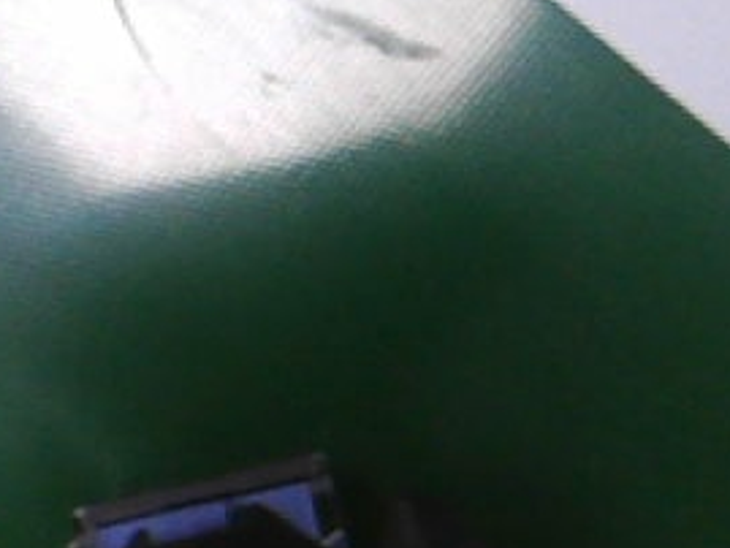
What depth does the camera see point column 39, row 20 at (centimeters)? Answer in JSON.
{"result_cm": 15.9}
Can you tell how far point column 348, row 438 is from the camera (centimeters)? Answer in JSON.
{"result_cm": 16.5}
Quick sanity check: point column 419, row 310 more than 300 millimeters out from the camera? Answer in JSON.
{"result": false}
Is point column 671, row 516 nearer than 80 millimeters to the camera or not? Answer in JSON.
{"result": false}
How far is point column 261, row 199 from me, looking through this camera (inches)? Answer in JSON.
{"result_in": 6.4}
